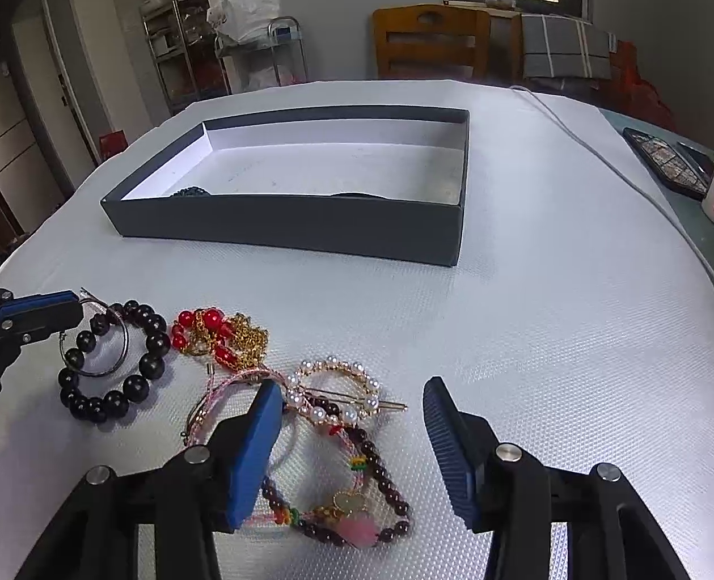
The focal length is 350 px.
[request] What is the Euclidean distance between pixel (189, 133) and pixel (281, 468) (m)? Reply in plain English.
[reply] I'd say 0.358 m.
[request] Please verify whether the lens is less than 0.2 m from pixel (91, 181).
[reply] no
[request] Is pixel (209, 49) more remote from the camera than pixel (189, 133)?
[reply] yes
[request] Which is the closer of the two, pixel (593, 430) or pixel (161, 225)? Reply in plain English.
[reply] Pixel (593, 430) is the nearer one.
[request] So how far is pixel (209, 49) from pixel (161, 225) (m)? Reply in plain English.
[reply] About 2.384 m, straight-line.
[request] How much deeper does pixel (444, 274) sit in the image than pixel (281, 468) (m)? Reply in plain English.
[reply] Close to 0.067 m.
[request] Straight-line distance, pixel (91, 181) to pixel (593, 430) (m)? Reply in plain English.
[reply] Approximately 0.657 m.
